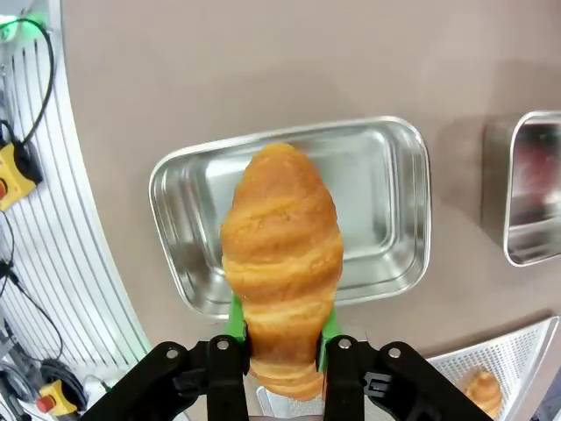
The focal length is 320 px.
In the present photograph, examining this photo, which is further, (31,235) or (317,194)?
(31,235)

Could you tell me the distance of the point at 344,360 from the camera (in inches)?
3.62

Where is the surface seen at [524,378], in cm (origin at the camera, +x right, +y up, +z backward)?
(37.4, -24.8, -34.0)

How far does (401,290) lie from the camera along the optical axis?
0.217 metres

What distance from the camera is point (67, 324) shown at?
0.499 meters

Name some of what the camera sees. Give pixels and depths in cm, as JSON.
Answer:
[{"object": "open container", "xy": [385, 175], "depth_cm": 24.2}, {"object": "croissant", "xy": [281, 255], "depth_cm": 10.6}]

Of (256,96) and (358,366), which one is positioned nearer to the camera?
(358,366)

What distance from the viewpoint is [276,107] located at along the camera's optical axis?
0.765ft

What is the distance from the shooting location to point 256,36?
0.214m

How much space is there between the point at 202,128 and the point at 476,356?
396mm

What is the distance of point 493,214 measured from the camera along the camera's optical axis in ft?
0.750

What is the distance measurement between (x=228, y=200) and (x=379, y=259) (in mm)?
132

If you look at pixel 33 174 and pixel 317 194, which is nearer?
pixel 317 194

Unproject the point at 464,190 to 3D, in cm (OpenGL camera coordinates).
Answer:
(16.1, 2.3, -25.0)

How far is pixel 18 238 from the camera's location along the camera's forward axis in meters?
0.438

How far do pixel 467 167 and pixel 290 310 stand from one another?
221 millimetres

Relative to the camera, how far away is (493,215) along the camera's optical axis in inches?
9.01

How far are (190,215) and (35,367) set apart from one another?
0.724 metres
